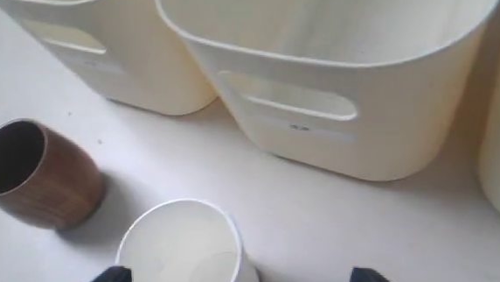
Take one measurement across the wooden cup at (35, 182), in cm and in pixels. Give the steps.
Real span ≈ 6.8 cm
Edges: (15, 217), (63, 136)
Apparent span = √((63 − 15)² + (217 − 136)²) = 94 px
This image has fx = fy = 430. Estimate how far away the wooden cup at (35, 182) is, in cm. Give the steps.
Distance from the camera = focal length × real span ÷ apparent span = 430 × 6.8 ÷ 94 = 31.1 cm
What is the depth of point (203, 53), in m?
0.229
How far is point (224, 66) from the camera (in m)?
0.231
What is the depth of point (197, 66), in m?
0.331
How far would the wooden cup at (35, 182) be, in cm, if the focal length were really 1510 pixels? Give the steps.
Distance from the camera = focal length × real span ÷ apparent span = 1510 × 6.8 ÷ 94 = 109.2 cm
